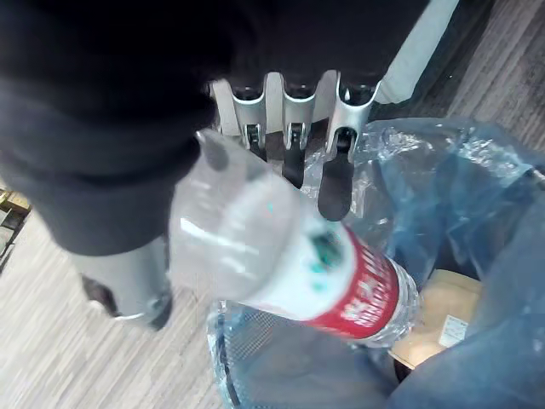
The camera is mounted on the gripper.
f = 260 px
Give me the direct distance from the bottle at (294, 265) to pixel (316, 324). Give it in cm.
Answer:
4.7 centimeters.
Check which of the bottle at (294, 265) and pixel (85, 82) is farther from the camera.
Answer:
The bottle at (294, 265).
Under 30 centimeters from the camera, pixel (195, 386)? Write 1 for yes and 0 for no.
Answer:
0
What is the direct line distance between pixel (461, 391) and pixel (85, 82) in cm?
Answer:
22.4 centimeters.
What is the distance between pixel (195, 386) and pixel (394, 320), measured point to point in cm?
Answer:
59.5 centimeters.
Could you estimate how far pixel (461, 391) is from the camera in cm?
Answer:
15.3 centimeters.
